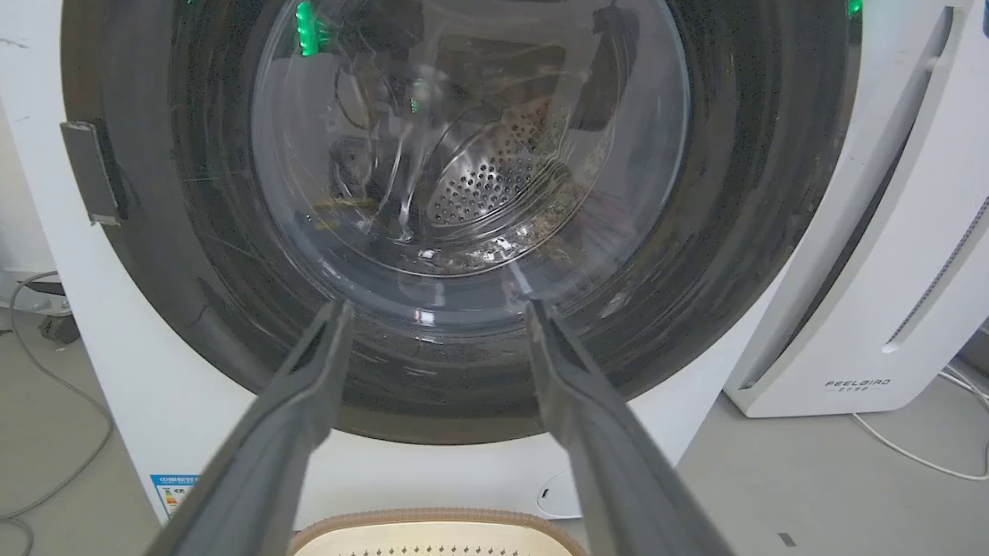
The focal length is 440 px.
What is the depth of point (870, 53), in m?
0.289
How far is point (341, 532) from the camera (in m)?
0.408
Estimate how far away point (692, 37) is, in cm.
28.3
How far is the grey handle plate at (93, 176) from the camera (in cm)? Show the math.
Actual size ≈ 6.1 cm
Opposite edges: (76, 122), (109, 226)
Apparent size = √((109 - 76)² + (226 - 122)²) = 109 px
Distance = focal length × actual size / apparent size = 440 × 6.1 / 109 = 24.6 cm
